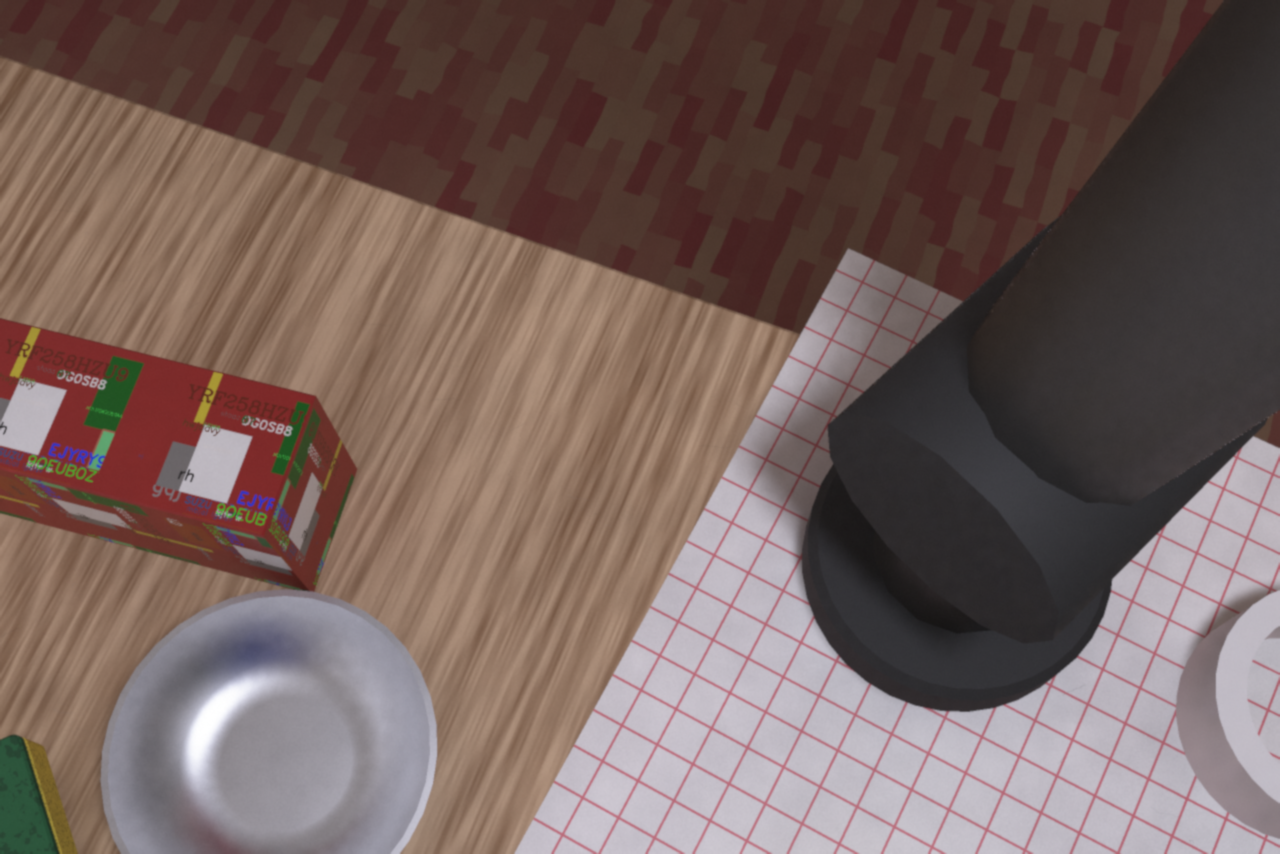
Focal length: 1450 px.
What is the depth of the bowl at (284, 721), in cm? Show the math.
Physical size ≈ 13.6 cm
Endpoints: (109, 721), (435, 721)
Apparent size = 435 - 109 = 326 px
Distance from the camera = focal length · physical size / apparent size = 1450 · 13.6 / 326 = 60.5 cm
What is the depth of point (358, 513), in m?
0.672
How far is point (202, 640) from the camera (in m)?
0.627
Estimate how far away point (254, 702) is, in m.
0.637
